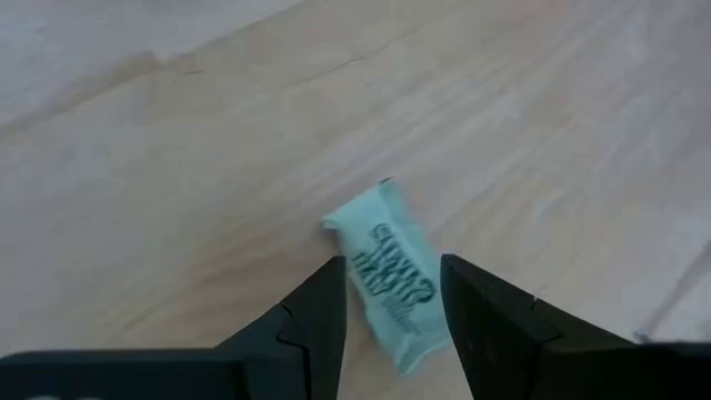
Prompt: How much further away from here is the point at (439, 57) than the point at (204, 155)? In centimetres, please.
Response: 3.4

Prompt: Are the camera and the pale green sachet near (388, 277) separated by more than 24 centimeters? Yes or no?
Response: no

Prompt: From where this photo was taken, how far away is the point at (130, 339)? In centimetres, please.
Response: 10.0

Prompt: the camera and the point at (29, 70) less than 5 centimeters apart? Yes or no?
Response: no

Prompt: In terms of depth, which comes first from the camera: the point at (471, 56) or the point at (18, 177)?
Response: point at (18, 177)

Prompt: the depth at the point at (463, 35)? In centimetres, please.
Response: 15.1

